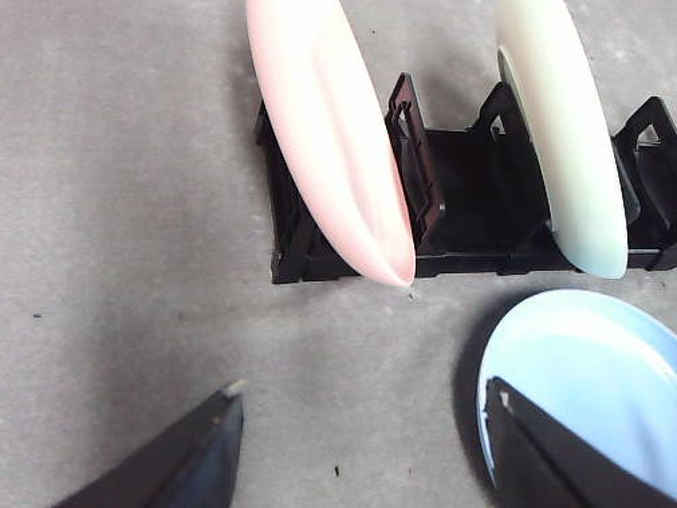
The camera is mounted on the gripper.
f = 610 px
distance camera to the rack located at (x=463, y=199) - 440 millimeters
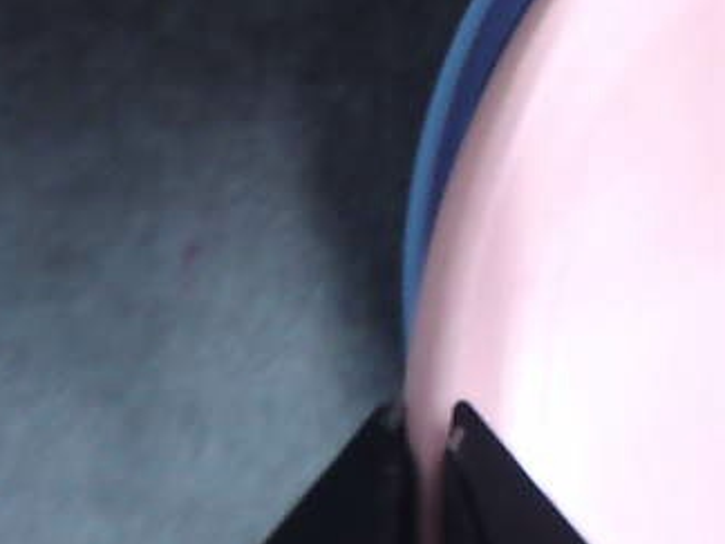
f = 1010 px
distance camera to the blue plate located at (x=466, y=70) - 168 millimeters
